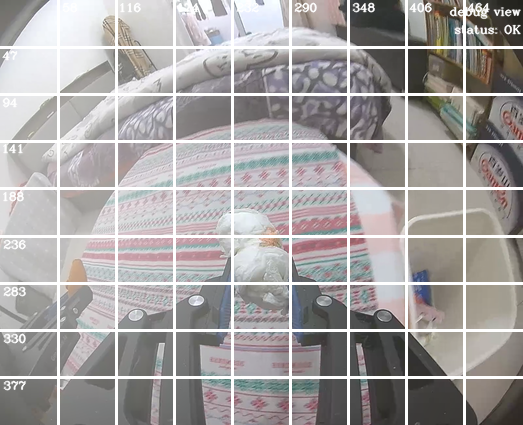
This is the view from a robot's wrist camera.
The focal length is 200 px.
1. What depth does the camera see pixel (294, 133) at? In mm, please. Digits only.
373
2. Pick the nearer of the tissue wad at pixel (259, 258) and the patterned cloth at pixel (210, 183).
tissue wad
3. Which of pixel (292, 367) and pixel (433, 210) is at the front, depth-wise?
pixel (292, 367)
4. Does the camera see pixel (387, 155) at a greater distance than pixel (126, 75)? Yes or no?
No.
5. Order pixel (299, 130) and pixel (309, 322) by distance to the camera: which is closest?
pixel (309, 322)
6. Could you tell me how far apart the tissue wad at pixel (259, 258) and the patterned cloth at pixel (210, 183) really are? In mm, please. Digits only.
257
